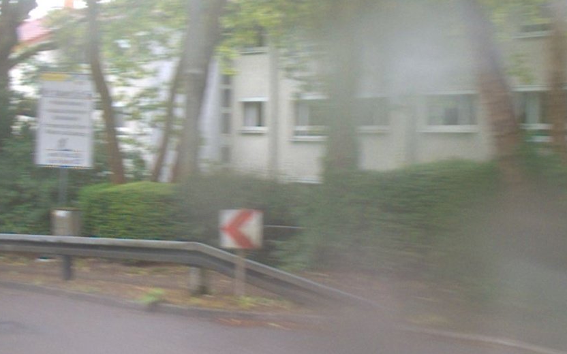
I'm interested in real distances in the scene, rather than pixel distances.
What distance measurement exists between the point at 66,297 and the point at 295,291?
5.03 meters

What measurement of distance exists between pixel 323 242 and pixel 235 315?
3943 mm

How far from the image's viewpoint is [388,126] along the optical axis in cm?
3349

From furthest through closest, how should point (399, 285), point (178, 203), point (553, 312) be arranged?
point (178, 203) → point (399, 285) → point (553, 312)

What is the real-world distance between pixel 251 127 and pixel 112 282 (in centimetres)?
2050

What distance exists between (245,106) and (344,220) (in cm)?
2165

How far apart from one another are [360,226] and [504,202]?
3.21 metres

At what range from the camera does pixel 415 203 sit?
15.9 metres

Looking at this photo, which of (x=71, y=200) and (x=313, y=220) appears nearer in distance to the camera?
(x=313, y=220)

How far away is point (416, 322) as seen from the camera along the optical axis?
12.3 metres

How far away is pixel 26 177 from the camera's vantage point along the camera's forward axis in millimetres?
24700

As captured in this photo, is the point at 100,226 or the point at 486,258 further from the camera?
the point at 100,226

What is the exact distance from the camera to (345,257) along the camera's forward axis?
58.4ft

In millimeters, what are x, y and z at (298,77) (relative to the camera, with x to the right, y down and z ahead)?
(418, -2605, 30231)

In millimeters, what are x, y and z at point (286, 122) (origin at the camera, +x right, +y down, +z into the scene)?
(112, -1736, 36924)

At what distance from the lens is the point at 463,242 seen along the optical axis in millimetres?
15262

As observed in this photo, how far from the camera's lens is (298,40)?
3054cm

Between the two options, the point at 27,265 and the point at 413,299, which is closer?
the point at 413,299

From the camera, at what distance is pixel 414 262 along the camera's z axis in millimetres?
16414

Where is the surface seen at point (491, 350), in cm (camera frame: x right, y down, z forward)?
(204, 163, 1078)

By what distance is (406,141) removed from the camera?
107 feet

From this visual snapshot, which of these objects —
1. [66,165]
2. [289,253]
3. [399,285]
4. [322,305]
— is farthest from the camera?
[66,165]

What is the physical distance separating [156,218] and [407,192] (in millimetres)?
6474
